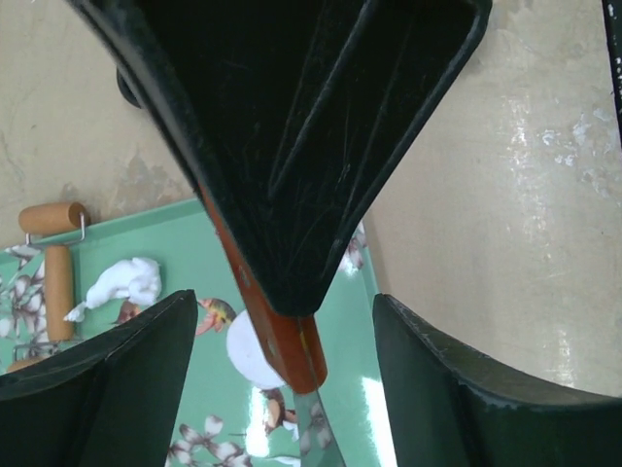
(1) what depth is point (332, 165) at
Solution: 9.0 cm.
(2) what depth is point (12, 403) at
Solution: 5.6 cm.
(3) what depth is point (97, 208) at
Solution: 42.5 cm.
(4) what depth is point (225, 316) at
Solution: 38.5 cm.
(5) what depth is point (24, 221) at
Solution: 40.1 cm.
(6) what depth is point (438, 374) at
Solution: 8.0 cm.
(7) What's the depth of point (179, 225) in this frame?
Solution: 40.2 cm.
(8) What's the as-the-crow-flies distance from point (225, 316) to point (332, 165)?
Solution: 32.0 cm.
